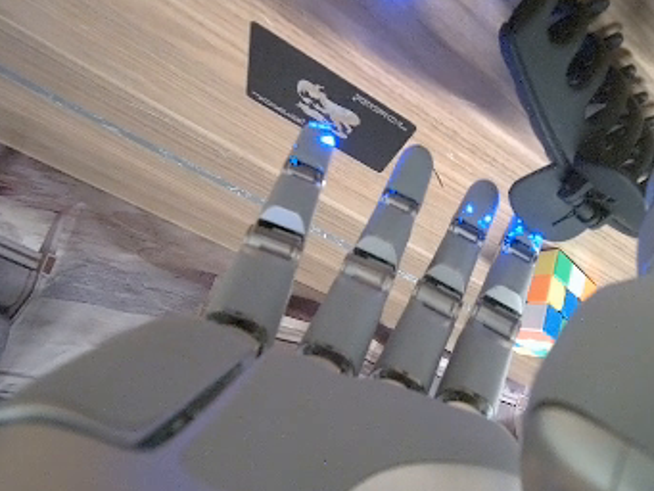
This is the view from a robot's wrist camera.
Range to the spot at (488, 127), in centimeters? 19.3 cm
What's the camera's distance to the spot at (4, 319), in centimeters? 56.9 cm
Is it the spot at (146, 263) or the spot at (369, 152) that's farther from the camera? the spot at (146, 263)
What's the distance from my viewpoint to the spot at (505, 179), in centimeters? 22.1 cm
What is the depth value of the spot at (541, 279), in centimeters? 25.7 cm
